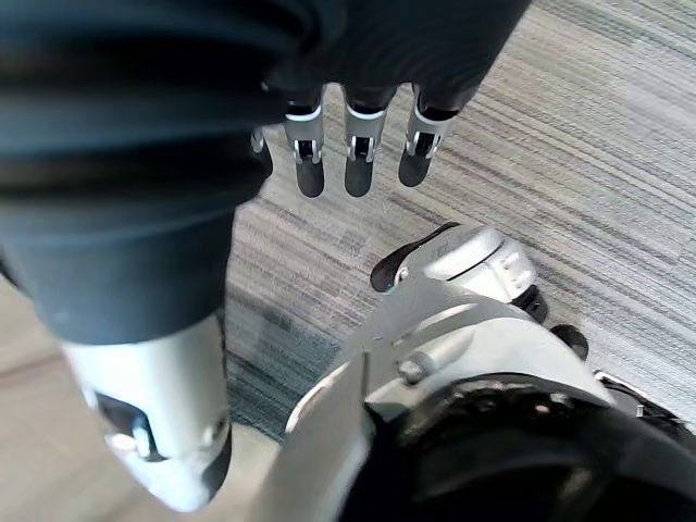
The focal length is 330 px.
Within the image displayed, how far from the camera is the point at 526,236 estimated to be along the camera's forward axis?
1.746 feet

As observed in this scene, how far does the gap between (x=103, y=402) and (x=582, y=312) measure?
63.7 cm

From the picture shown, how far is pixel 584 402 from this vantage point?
97 mm

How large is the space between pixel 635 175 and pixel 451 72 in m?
0.618

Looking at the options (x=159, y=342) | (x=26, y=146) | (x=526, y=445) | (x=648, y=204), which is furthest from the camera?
(x=648, y=204)

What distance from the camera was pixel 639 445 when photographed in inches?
3.24

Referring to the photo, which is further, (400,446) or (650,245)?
(650,245)

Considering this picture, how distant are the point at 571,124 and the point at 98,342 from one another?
0.653m

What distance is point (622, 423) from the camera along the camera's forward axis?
89mm

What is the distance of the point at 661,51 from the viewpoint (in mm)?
483

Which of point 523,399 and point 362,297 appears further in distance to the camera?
point 362,297

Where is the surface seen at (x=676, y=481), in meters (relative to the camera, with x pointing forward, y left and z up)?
(0.073, -0.079, -0.048)

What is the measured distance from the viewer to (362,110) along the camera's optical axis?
0.144 m

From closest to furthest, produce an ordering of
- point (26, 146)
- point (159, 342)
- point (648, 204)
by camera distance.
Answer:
point (26, 146) → point (159, 342) → point (648, 204)

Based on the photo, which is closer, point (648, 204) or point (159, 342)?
point (159, 342)

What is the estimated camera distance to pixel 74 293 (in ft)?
0.169

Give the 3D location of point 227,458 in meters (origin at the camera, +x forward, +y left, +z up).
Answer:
(0.089, 0.030, -0.050)

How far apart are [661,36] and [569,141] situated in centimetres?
21.1

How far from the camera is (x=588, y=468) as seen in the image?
7.8 centimetres

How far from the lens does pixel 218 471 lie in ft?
0.268

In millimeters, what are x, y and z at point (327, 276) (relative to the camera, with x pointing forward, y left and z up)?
(606, 21, -5)

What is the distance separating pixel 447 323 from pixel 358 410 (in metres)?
0.053

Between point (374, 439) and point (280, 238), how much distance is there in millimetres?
555
